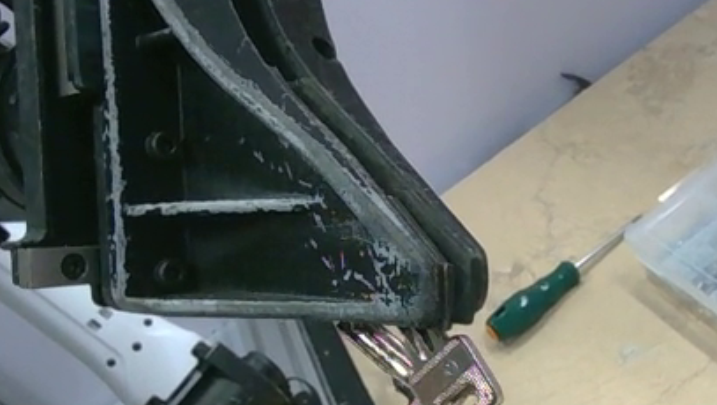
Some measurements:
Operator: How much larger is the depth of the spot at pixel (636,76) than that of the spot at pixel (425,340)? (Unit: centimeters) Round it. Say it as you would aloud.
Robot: sixty-three centimetres
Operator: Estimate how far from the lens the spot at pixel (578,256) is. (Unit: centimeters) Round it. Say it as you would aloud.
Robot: sixty-three centimetres
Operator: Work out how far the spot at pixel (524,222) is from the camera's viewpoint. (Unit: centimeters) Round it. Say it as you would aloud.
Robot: seventy centimetres
